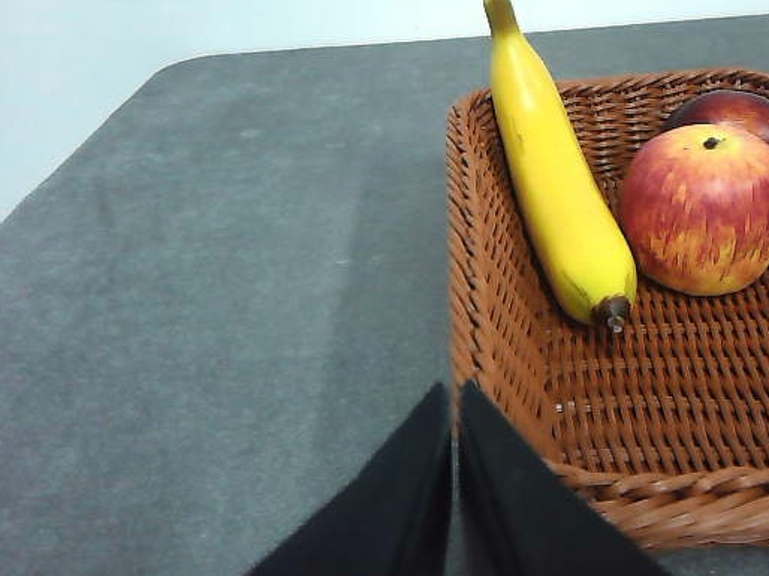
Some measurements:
what's the real distance the darker red fruit at (x=736, y=109) to the red apple at (x=702, y=210)
Report lengths in cm. Round it.
Answer:
9 cm
Estimate the yellow banana's real width, not how big it looks in the image. Report lengths in cm. Round it.
Answer:
Around 4 cm, I'd say.
In this image, which is closer: the yellow banana or the wicker basket?
Answer:
Going with the wicker basket.
